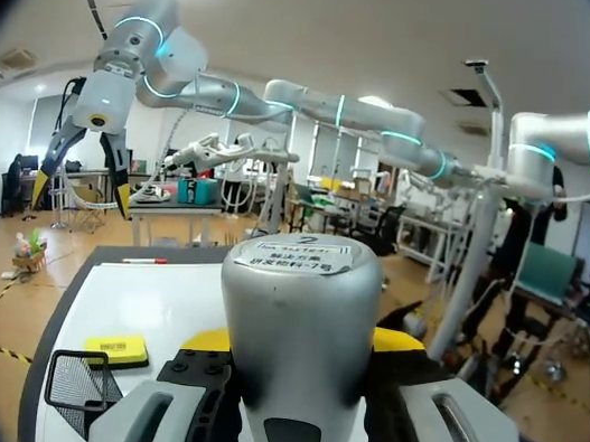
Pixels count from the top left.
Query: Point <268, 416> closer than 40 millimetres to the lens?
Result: no
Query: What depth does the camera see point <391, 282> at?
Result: From the lens, point <391, 282> is about 2602 millimetres away.
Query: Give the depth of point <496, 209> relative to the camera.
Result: The estimated depth of point <496, 209> from the camera is 697 millimetres.
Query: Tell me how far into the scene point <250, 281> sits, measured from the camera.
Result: As far as I can tell, point <250, 281> is 61 millimetres from the camera.
